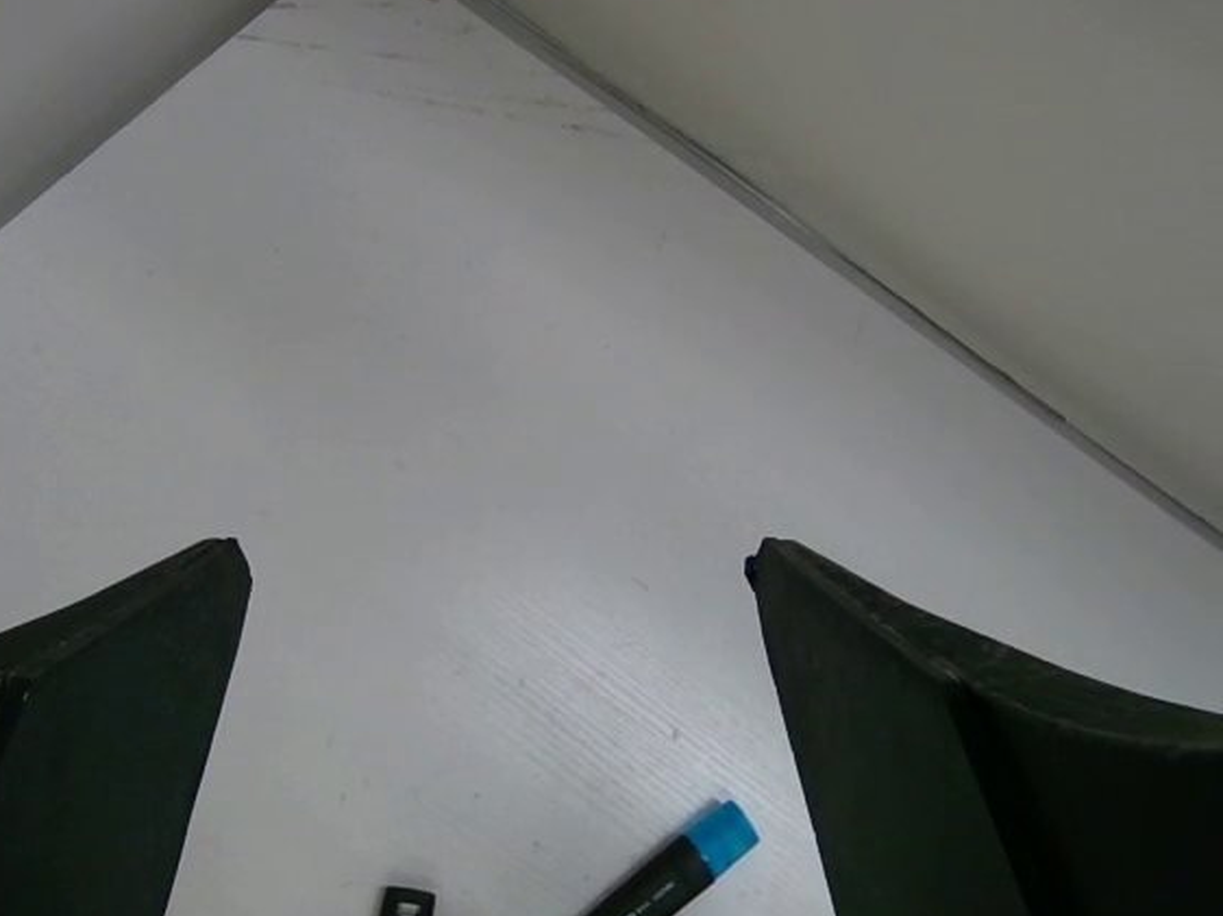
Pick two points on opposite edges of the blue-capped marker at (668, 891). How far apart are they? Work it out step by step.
Real span ≈ 2.6 cm
Opposite edges: (646, 864), (681, 906)
Span in the image = √((681 − 646)² + (906 − 864)²) = 55 px
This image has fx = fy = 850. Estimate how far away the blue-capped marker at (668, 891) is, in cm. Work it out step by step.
Depth = focal length × real span ÷ span in the image = 850 × 2.6 ÷ 55 = 40.2 cm
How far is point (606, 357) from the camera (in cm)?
52.2
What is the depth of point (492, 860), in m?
0.415
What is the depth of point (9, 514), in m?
0.411
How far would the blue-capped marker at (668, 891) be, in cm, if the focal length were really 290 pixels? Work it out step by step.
Depth = focal length × real span ÷ span in the image = 290 × 2.6 ÷ 55 = 13.7 cm
